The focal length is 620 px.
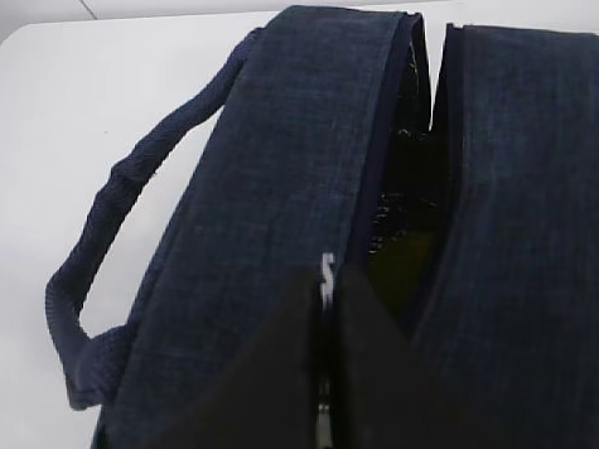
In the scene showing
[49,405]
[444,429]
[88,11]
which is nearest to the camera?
[444,429]

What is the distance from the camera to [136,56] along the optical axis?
59.6 cm

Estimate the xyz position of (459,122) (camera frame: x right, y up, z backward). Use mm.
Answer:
(52, 33, -198)

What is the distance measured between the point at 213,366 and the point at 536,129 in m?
0.118

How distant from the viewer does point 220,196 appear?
196 mm

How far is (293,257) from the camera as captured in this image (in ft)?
0.590

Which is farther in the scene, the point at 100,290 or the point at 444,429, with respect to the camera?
the point at 100,290

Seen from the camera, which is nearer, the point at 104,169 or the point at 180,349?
the point at 180,349

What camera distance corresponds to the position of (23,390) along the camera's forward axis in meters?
0.450

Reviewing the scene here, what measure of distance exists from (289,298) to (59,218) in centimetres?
46.3

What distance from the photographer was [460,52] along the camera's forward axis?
216 mm

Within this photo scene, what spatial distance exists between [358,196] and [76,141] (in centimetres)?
44.2

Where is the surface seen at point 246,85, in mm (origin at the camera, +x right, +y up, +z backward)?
(-19, 50, -220)

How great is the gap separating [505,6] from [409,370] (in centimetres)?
43.5

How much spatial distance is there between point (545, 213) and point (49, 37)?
0.638m

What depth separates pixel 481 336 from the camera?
160 millimetres

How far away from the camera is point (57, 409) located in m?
0.430

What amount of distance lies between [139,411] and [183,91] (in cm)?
41.5

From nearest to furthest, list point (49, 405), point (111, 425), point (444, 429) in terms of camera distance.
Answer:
point (444, 429), point (111, 425), point (49, 405)

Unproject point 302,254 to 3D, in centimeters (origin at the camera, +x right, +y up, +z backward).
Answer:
(0.1, -0.9, -18.0)

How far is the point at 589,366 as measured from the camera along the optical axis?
150mm

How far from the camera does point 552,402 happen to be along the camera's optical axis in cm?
14.8
